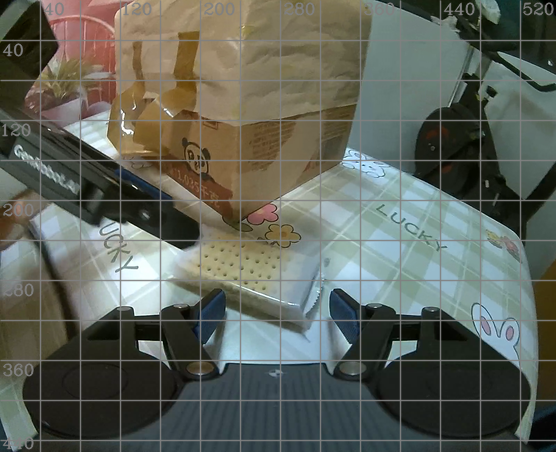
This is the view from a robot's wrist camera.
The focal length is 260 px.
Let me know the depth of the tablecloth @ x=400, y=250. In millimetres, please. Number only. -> 231
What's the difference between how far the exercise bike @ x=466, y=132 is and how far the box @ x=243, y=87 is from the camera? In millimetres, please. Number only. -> 692
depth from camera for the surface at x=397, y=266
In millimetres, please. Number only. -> 214
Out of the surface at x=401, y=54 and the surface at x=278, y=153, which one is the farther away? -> surface at x=401, y=54
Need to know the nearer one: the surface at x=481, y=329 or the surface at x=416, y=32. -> surface at x=481, y=329
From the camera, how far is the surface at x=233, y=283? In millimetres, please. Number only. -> 165
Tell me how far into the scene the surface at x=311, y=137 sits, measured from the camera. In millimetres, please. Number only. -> 256
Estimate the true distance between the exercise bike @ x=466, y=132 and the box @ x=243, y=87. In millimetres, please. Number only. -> 1155
